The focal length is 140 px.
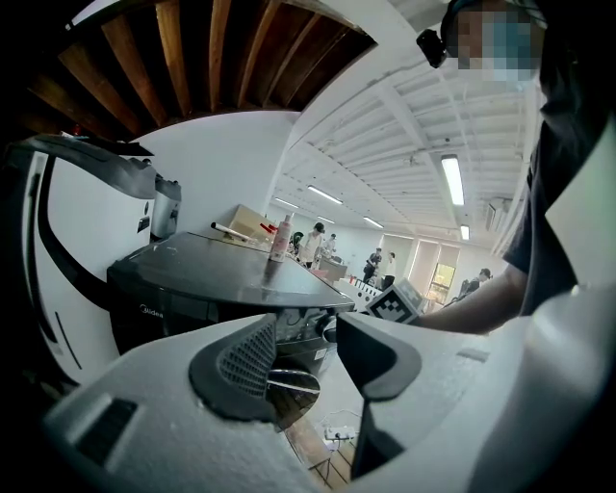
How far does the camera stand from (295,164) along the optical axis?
326.1cm

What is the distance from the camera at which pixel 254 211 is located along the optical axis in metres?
1.615

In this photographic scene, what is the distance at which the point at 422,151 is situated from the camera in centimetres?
133.1

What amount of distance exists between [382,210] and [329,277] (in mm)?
2787

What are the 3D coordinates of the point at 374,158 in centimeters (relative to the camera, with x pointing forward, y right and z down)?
(218.7, 114.9, -150.5)

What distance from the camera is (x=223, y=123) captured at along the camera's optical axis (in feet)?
3.775

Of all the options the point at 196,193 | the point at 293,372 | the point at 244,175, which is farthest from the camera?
the point at 244,175

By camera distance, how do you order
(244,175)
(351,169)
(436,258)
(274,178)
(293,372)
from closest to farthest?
(293,372), (244,175), (274,178), (351,169), (436,258)

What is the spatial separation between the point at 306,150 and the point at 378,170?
1.434 meters

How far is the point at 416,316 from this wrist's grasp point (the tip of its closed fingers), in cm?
18.5

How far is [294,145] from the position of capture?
7.348 feet

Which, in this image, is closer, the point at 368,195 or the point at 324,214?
the point at 368,195

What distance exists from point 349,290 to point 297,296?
313.3 centimetres

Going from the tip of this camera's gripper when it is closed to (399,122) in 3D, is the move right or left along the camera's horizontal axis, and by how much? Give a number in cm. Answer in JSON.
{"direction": "right", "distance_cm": 95.0}

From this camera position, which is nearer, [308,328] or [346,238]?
[308,328]

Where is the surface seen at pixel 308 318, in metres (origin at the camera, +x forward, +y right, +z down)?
(0.314, 0.000, 0.168)

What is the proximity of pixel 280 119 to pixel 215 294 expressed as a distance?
6.822 ft

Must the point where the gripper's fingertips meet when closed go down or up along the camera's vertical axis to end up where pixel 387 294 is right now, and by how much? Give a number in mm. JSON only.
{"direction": "down", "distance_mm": 29}

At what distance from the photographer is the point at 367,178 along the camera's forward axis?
2958 mm

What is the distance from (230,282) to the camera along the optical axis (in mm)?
295

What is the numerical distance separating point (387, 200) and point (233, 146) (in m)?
3.789

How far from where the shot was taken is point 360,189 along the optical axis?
3480 mm

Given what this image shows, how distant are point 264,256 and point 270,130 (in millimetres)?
1659

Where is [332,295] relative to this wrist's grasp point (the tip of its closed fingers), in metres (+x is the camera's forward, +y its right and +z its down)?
(0.323, 0.066, 0.101)

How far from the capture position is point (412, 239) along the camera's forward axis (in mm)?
4645

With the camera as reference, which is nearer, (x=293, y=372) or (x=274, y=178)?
(x=293, y=372)

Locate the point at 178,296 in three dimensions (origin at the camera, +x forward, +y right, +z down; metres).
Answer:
(0.187, -0.215, 0.085)
